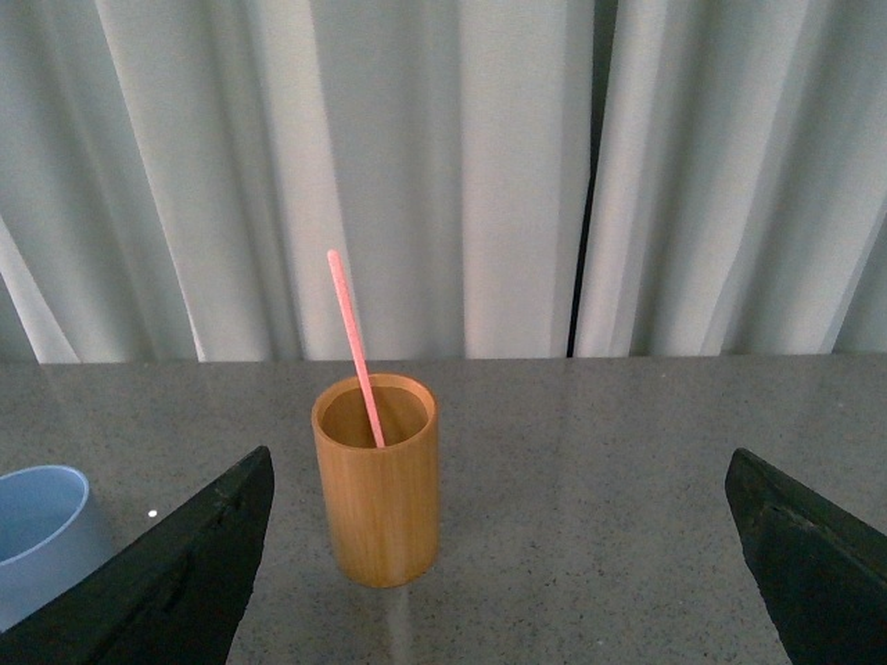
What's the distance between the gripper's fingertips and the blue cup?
30.7 cm
